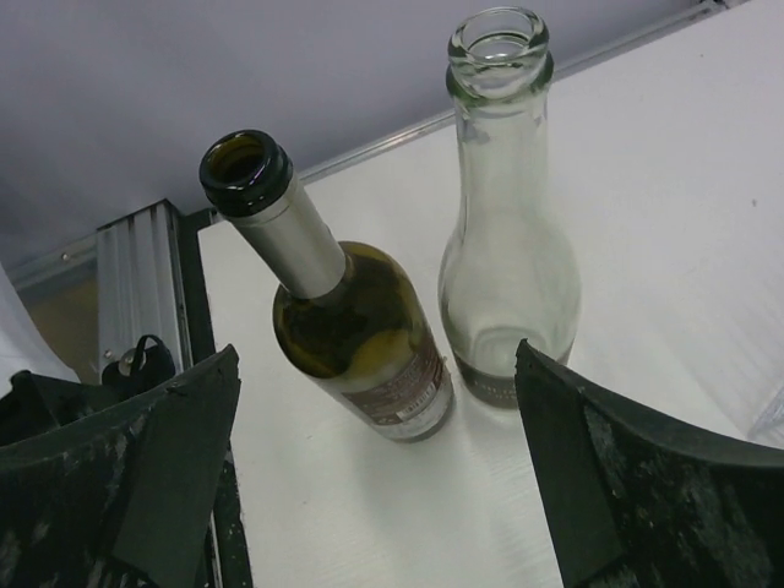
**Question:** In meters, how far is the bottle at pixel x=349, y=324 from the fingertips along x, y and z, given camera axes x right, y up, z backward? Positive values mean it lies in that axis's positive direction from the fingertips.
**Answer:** (-0.014, 0.008, -0.064)

